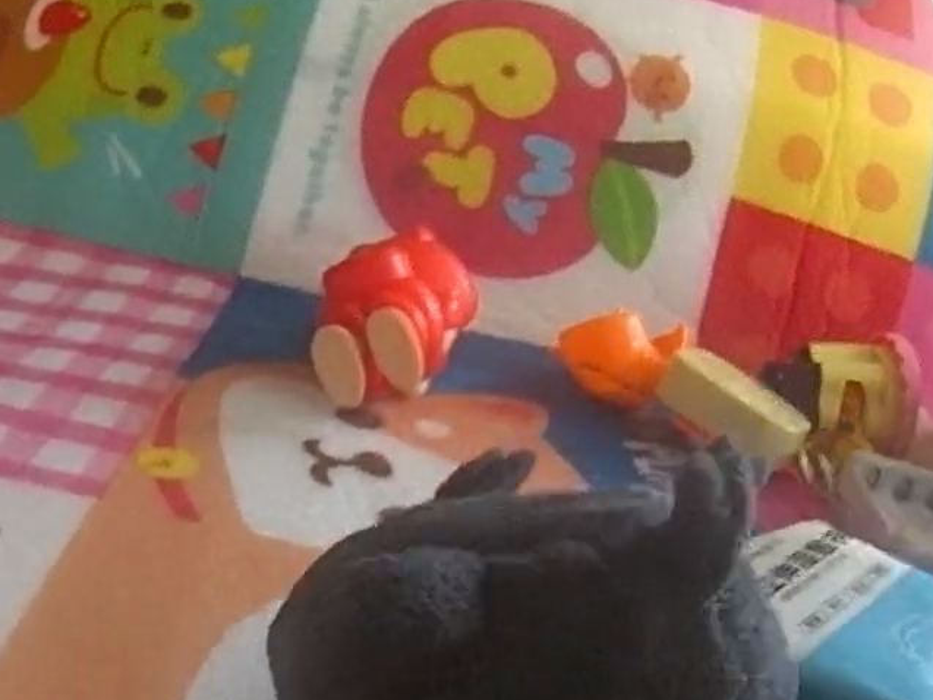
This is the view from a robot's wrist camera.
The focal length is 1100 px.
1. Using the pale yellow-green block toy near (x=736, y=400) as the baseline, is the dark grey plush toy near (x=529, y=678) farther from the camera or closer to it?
closer
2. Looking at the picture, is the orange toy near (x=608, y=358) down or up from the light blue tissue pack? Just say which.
up
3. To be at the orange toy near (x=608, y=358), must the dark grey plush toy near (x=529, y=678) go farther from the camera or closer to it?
farther
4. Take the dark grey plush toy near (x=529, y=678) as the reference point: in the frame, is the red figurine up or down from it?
up
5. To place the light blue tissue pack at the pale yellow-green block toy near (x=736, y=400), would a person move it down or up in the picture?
up
